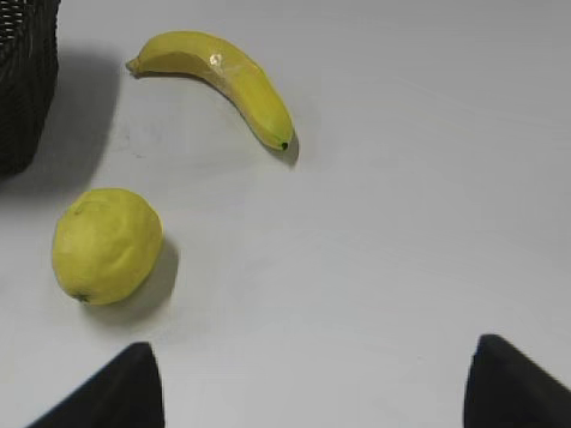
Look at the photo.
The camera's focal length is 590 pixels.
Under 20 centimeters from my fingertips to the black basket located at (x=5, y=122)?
No
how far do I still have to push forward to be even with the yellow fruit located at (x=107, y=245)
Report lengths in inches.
About 8.6 inches along the axis.
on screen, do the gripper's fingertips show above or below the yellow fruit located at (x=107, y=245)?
The gripper's fingertips appear below the yellow fruit located at (x=107, y=245) in the camera image.
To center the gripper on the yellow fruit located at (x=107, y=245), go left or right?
From what I can see, left.
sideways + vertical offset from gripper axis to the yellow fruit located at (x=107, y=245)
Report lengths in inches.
It's 4.6 inches to the left and 2.2 inches down.
